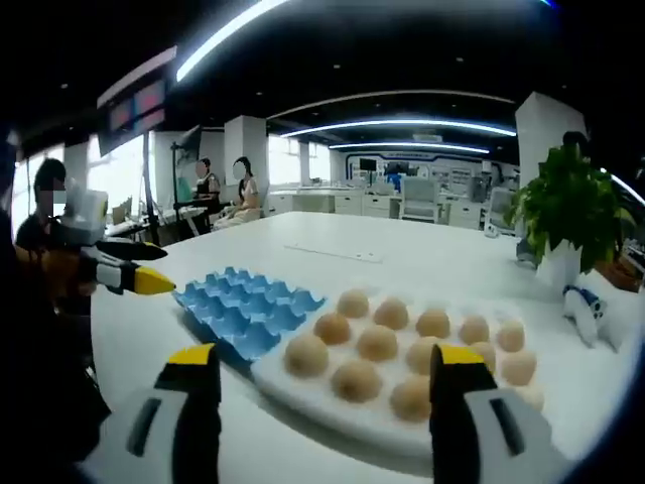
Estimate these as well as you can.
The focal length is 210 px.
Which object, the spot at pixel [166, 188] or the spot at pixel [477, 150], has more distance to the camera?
The spot at pixel [477, 150], by depth.
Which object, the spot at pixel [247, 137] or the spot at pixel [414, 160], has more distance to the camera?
The spot at pixel [414, 160], by depth.
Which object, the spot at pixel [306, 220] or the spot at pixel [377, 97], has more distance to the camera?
The spot at pixel [377, 97], by depth.
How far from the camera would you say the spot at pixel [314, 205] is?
It's about 3.60 meters away.
